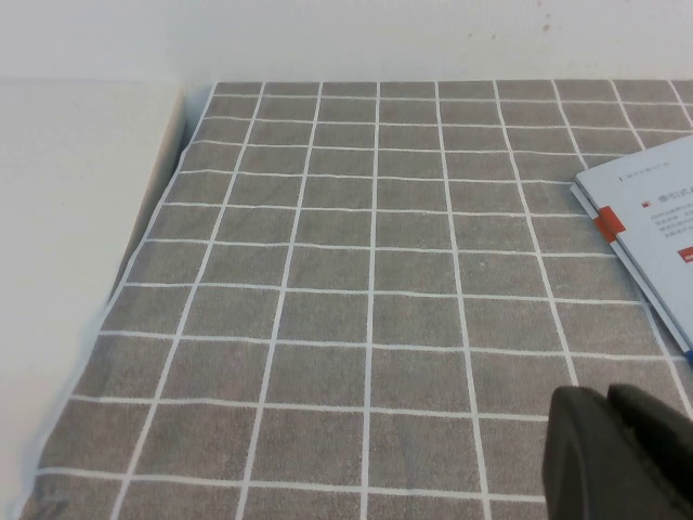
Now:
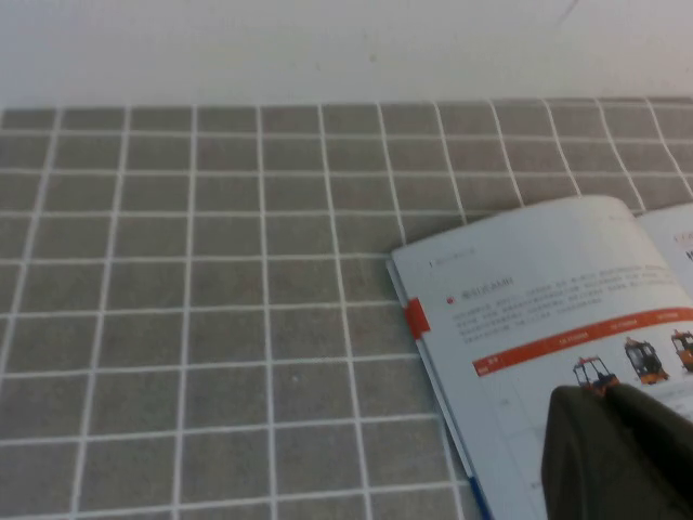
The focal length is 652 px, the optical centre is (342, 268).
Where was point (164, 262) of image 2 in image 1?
[353, 179]
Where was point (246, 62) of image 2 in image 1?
[429, 34]
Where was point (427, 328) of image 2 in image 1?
[622, 229]
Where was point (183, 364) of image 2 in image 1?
[372, 246]
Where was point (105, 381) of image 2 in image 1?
[302, 252]
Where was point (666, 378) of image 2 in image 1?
out of view
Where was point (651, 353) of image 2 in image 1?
out of view
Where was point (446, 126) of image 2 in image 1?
[623, 95]
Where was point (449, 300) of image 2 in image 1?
[645, 204]
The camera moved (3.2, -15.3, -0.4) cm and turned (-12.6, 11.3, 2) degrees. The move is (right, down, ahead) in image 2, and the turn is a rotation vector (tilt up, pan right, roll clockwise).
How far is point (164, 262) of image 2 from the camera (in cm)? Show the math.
Same point in image 1: (353, 179)
Lens distortion: small
Corrected for the turn = (353, 179) rotated by (12.6, -11.3, -2) degrees = (213, 24)
Disparity in y = 24 - 262 = -238 px
Pixels from centre = 24 - 268 = -244 px
Depth = (focal length * move down - pixels from centre * move ahead) / disparity = (652 * (-15.3) - (-244) * (-0.4)) / (-238) = (-9975.6 - 97.6) / (-238) = -10073.2 / (-238) = 42.3 cm
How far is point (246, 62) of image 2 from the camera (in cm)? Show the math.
Same point in image 1: (429, 34)
Lens distortion: small
Corrected for the turn = (429, 34) rotated by (12.6, -11.3, -2) degrees = (290, -144)
Disparity in y = -144 - 62 = -206 px
Pixels from centre = -144 - 268 = -412 px
Depth = (focal length * move down - pixels from centre * move ahead) / disparity = (652 * (-15.3) - (-412) * (-0.4)) / (-206) = (-9975.6 - 164.8) / (-206) = -10140.4 / (-206) = 49.2 cm
